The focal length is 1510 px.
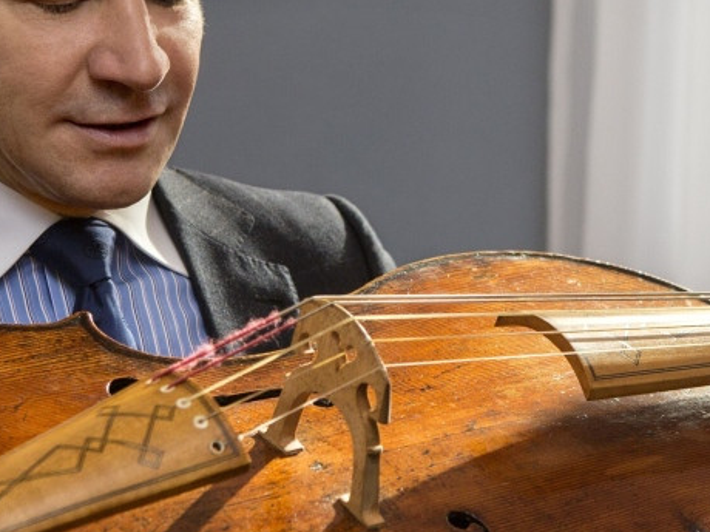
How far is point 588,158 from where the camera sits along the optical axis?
2411 mm

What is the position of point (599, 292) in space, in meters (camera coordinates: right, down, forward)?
(0.19, 0.02, 1.17)

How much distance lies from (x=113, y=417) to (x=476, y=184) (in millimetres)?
1901

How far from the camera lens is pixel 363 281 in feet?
4.52

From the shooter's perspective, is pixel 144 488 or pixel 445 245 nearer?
pixel 144 488

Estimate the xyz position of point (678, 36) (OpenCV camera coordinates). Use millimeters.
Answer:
(506, -360, 2345)

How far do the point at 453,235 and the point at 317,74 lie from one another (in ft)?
1.24

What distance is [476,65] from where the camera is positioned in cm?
256

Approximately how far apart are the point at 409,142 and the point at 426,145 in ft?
0.11

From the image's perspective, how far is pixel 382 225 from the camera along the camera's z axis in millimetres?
2632

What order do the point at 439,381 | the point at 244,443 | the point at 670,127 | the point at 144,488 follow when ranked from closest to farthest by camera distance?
the point at 144,488, the point at 244,443, the point at 439,381, the point at 670,127

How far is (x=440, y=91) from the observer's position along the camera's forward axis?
8.49 feet

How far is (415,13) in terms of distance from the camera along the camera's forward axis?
102 inches

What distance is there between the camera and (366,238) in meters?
1.40

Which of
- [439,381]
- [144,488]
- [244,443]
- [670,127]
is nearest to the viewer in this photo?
[144,488]

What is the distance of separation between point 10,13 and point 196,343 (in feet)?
0.97

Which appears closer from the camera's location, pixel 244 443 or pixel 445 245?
pixel 244 443

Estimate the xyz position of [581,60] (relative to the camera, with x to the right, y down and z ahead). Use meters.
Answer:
(0.37, -0.34, 2.46)

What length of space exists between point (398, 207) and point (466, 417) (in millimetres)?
1679

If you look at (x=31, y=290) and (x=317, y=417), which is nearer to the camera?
(x=317, y=417)

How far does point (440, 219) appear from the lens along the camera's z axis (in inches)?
102

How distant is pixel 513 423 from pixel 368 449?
182 millimetres

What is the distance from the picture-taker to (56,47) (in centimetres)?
102
